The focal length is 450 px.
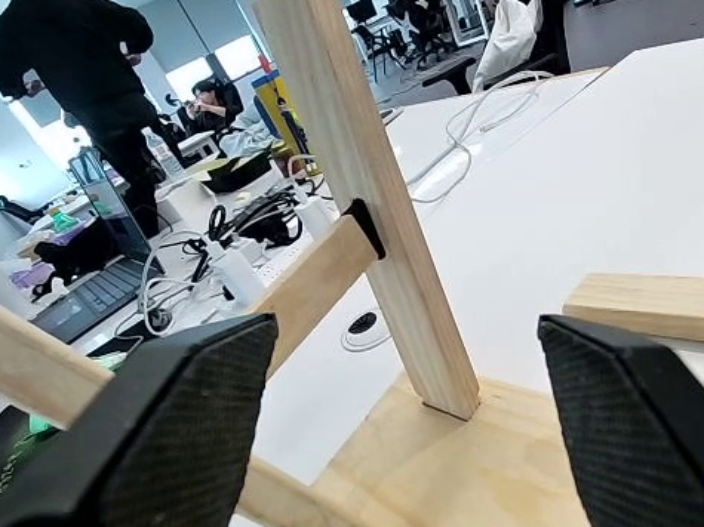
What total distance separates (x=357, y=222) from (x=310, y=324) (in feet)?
0.173

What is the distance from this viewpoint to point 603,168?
431mm

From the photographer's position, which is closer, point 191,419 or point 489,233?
point 191,419

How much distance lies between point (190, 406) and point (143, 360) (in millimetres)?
11

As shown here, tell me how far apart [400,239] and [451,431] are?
109 millimetres

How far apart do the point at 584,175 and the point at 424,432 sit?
33.3 cm

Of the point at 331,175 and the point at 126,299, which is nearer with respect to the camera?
the point at 331,175

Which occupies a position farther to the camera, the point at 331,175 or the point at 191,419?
the point at 331,175

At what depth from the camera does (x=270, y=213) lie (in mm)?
773

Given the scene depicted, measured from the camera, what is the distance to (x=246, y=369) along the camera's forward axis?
0.281ft

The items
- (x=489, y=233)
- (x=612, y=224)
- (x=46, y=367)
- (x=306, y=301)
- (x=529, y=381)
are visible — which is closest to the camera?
(x=46, y=367)

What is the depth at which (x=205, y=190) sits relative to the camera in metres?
1.365

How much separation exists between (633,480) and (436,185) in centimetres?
57.4

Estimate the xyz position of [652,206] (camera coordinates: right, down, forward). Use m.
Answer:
(0.244, -0.047, 0.345)

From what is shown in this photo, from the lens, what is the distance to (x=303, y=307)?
188 millimetres

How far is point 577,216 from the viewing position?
1.260 feet

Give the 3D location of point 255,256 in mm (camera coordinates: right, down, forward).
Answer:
(-145, -9, 705)

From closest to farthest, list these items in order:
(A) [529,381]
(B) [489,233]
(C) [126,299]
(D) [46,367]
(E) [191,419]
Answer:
(E) [191,419]
(D) [46,367]
(A) [529,381]
(B) [489,233]
(C) [126,299]

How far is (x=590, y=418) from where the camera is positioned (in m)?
0.071

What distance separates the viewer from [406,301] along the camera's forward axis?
0.222m

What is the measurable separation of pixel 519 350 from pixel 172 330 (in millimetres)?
491

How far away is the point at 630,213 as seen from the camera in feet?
1.154

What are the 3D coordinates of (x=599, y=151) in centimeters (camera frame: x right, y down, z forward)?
(26.5, -12.0, 46.5)
